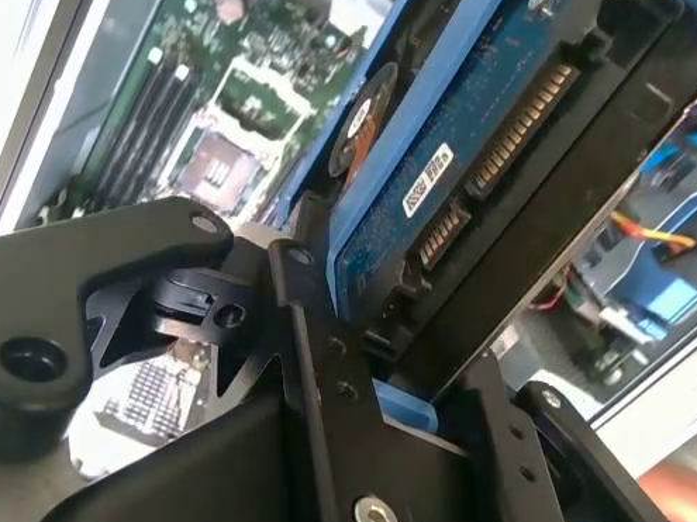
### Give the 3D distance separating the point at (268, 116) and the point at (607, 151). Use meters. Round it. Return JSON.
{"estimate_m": 0.37}

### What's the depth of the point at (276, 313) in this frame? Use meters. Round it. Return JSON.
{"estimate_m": 0.10}

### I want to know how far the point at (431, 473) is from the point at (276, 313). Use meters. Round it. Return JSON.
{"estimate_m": 0.04}

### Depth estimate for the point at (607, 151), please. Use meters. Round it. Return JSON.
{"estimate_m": 0.09}

